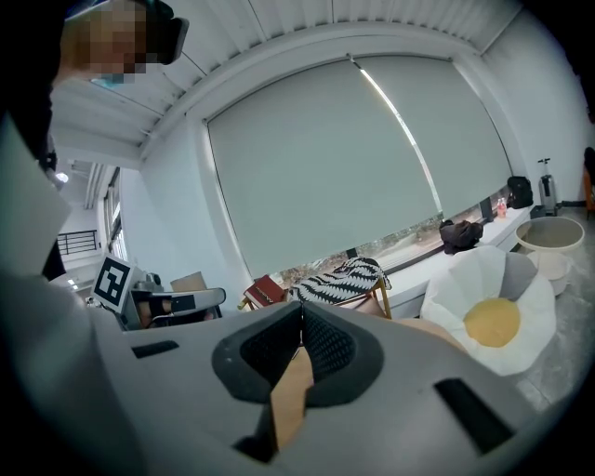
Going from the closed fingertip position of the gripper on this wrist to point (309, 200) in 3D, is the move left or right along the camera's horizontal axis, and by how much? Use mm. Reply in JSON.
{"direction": "right", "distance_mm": 63}

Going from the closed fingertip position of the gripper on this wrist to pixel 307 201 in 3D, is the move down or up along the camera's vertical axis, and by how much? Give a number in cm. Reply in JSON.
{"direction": "up", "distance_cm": 31.1}

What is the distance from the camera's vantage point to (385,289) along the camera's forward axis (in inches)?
22.88

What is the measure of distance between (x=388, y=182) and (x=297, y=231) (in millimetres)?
805

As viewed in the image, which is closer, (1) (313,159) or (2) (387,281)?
(2) (387,281)

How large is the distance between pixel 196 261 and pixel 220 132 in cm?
131.0

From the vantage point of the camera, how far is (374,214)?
979mm

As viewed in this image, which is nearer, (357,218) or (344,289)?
(344,289)

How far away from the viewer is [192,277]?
1.117m

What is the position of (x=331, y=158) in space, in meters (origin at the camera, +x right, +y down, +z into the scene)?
(0.227, -0.589, 0.990)

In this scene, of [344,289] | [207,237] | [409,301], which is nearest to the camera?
[344,289]

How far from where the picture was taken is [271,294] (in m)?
0.773

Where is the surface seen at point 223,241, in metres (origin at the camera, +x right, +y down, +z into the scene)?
(-0.651, 0.053, 1.078)

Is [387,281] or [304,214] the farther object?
[304,214]

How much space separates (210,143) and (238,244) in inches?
44.11

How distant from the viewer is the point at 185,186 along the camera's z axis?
1.059 m

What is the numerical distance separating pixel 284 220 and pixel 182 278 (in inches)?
47.86

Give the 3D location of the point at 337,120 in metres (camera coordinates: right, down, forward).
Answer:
(0.287, -0.939, 0.943)

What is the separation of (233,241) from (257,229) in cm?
26.6

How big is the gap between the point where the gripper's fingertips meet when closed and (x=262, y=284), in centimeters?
75.5

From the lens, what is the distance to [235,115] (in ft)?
3.569

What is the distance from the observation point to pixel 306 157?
102.1cm

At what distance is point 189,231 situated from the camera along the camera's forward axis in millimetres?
1088

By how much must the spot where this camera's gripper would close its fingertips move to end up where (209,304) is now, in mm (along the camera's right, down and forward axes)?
(-113, 38, 46)

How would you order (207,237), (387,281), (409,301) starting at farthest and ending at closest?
(207,237), (409,301), (387,281)

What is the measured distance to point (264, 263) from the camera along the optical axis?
1176 millimetres

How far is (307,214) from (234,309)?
3.331 ft
